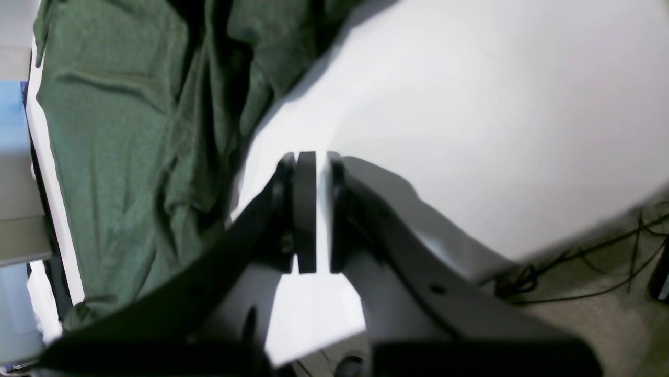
Estimate the camera's range to the spot at (x=51, y=201).
Approximately 57.2 centimetres

Is the spot at (x=44, y=181) more than 90 centimetres from where the picture was taken?
No

Tell me how far it is between the spot at (x=51, y=201) and the spot at (x=54, y=305).
Approximately 27.2 centimetres

